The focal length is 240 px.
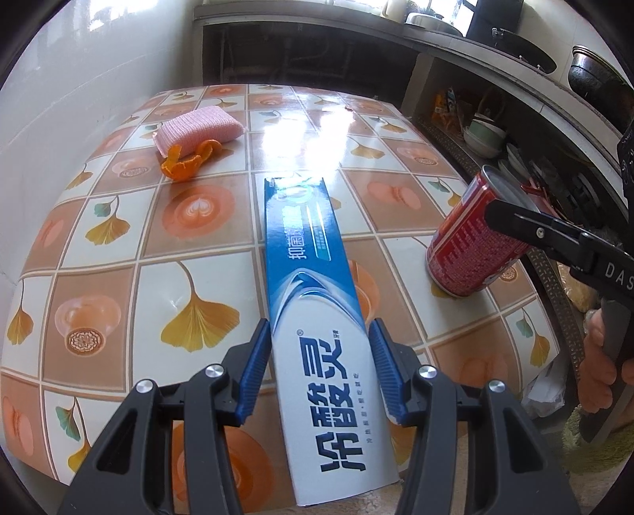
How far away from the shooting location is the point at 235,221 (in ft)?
0.60

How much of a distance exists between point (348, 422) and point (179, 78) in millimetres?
1029

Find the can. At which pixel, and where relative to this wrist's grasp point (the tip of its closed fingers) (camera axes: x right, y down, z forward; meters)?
(476, 246), offset (0.102, -0.048, 0.002)

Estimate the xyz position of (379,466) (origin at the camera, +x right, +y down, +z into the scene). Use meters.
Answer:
(0.023, 0.074, 0.066)

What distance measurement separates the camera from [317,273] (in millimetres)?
125

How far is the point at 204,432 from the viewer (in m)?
0.05

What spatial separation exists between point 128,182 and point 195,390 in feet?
0.81

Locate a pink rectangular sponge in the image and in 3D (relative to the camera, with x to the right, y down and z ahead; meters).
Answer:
(198,129), at (-0.131, -0.152, 0.215)

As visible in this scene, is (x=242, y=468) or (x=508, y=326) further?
(x=508, y=326)

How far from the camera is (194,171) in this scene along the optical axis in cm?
20.1

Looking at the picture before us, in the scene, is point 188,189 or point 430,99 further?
point 430,99

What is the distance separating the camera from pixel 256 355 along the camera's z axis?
88mm

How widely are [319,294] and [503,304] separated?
0.18 metres

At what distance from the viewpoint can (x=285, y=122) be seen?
12.03 inches

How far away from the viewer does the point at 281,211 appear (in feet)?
0.49

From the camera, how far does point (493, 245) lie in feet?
0.41

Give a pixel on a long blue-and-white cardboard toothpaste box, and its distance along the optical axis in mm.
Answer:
(313, 277), 123 mm

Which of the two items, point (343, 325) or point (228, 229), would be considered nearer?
point (343, 325)

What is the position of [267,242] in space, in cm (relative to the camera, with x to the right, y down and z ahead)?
(-2.8, -1.4, 13.4)

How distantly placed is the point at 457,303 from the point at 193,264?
0.20 metres
